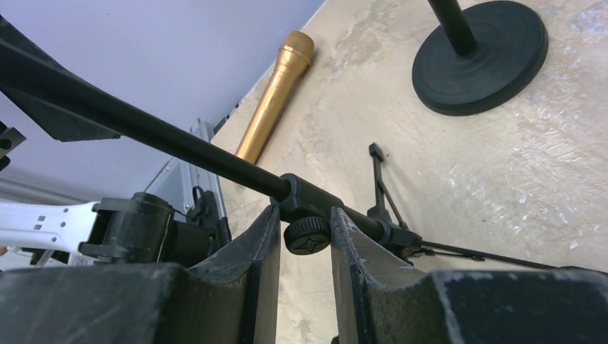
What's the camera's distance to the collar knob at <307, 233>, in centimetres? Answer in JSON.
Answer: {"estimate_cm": 13.8}
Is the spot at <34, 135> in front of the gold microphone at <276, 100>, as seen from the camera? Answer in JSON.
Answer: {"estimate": false}
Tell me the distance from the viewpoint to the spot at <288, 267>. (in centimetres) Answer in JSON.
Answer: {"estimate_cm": 34.7}
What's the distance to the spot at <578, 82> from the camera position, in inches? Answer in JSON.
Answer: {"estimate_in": 8.7}
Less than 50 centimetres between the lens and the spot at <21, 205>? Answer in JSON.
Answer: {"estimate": true}
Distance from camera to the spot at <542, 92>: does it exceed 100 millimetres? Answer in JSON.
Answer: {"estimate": true}
